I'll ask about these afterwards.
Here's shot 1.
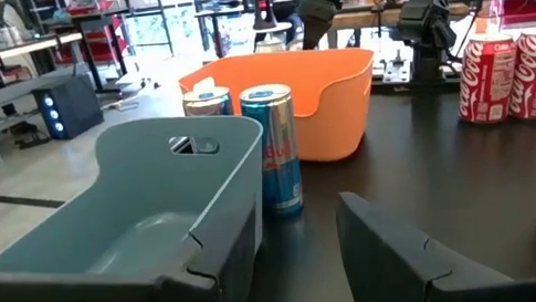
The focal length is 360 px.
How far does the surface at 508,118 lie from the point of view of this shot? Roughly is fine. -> 59 centimeters
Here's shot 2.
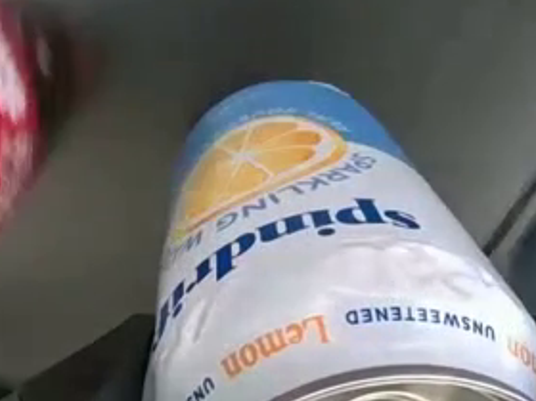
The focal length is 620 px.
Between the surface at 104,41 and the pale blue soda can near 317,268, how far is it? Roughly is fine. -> 14 centimeters
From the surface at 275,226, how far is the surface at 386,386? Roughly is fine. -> 3 centimeters
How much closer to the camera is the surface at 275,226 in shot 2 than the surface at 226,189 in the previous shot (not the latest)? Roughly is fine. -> 16 centimeters
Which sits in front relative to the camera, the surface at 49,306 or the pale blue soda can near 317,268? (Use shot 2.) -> the pale blue soda can near 317,268
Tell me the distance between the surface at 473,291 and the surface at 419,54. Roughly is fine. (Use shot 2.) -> 15 centimeters
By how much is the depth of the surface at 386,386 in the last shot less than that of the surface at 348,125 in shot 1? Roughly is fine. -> 42 centimeters
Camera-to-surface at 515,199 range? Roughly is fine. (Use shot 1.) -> 40 centimeters
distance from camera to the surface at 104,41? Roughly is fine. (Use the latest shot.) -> 20 centimeters
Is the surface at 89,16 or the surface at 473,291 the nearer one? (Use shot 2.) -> the surface at 473,291
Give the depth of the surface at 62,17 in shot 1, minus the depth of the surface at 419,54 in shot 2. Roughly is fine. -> 371 centimeters
